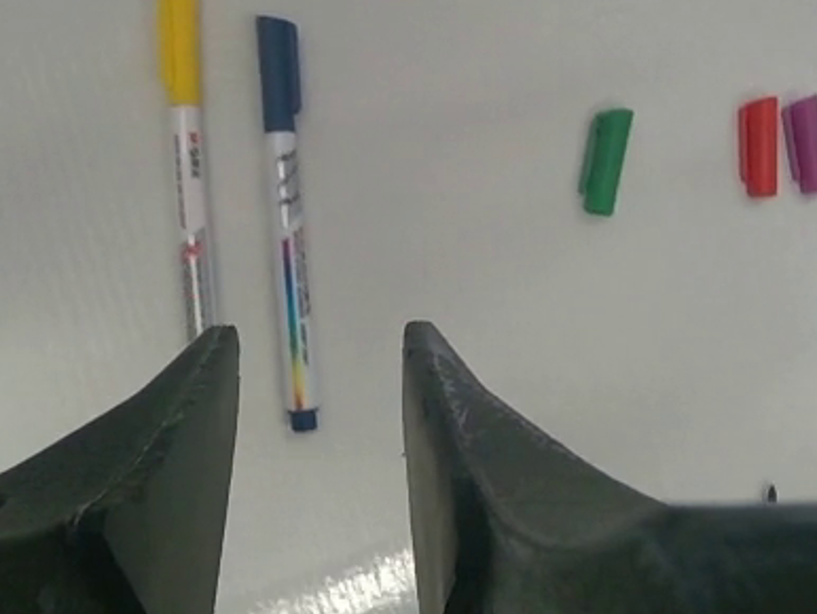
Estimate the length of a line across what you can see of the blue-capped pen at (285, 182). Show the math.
Physical size ≈ 13.9 cm
Edge pixels: (276, 16), (300, 431)
Size in pixels = √((300 - 276)² + (431 - 16)²) = 416 px
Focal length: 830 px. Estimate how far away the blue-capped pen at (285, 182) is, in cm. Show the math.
Distance from the camera = focal length × physical size / size in pixels = 830 × 13.9 / 416 = 27.7 cm
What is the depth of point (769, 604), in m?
0.03
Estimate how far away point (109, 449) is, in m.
0.09
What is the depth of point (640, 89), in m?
0.33
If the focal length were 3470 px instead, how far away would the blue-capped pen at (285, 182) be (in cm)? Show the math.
Distance from the camera = focal length × physical size / size in pixels = 3470 × 13.9 / 416 = 115.9 cm
